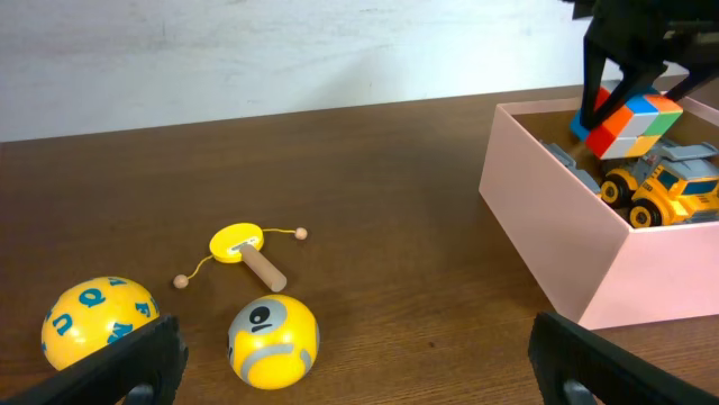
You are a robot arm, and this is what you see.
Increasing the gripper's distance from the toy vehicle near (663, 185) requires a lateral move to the left.
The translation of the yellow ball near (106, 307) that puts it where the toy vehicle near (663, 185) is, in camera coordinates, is 42.8 cm to the right, 8.1 cm up and 10.0 cm forward.
